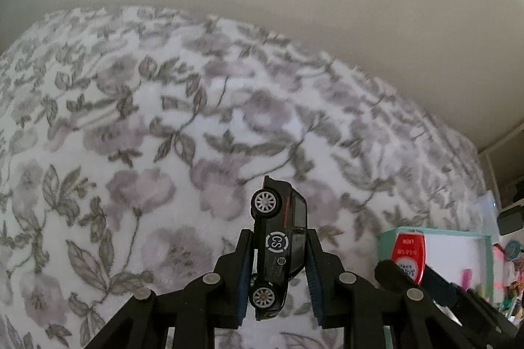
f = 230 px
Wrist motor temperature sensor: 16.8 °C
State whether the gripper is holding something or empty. The gripper is holding a toy car between its fingers.
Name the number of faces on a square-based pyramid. Five faces
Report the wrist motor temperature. The wrist motor temperature is 16.8 °C.
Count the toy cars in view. One toy car
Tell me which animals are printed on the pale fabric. The fabric is printed with flowers and leaves, not animals.
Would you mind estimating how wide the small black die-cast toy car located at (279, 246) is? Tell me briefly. The small black die-cast toy car located at (279, 246) measures 1.0 inches across.
